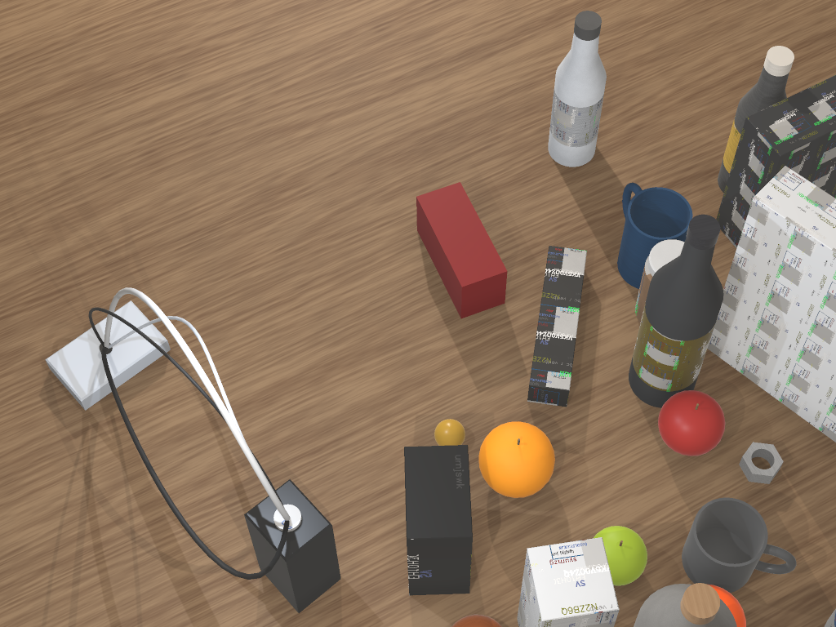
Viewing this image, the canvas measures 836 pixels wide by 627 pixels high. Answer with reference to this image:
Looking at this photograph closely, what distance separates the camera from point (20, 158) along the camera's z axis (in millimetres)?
1776

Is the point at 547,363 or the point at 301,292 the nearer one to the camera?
the point at 547,363

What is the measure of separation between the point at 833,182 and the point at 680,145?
0.706 ft

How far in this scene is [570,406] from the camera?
158.1 centimetres

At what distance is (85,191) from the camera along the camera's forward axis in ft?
5.734

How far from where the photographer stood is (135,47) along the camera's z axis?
1873 mm

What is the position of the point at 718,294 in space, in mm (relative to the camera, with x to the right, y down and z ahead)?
(305, -20, 1419)

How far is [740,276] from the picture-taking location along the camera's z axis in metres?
1.474

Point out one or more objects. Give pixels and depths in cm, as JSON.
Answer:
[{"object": "mug", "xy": [731, 544], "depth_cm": 148.8}, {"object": "bottle", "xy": [578, 95], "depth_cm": 164.3}]

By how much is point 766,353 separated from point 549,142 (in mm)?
403

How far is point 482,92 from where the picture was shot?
1824 mm

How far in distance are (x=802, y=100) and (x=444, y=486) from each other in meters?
0.599

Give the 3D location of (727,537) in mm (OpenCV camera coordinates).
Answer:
(330, 239, 1491)

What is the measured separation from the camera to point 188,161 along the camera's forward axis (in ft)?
5.810

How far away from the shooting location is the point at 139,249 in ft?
5.580

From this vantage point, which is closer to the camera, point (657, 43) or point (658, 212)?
point (658, 212)

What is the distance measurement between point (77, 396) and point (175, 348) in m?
0.127

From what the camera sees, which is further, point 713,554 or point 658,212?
point 658,212
